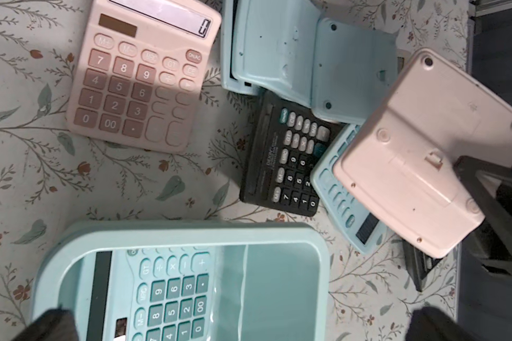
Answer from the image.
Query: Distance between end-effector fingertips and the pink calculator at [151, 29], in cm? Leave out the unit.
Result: 28.9
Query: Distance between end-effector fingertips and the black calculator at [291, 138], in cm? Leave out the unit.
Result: 33.8
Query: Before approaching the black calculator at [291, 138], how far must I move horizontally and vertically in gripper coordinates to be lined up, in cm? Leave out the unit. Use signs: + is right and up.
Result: [6.7, -11.6]
